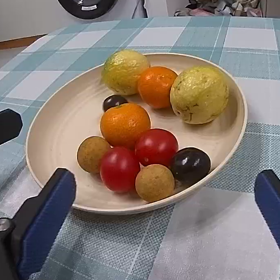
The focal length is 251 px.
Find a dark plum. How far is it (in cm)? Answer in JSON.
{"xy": [189, 163], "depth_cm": 16.9}
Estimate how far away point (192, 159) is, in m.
0.170
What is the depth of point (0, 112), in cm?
17.0
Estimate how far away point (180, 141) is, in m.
0.223
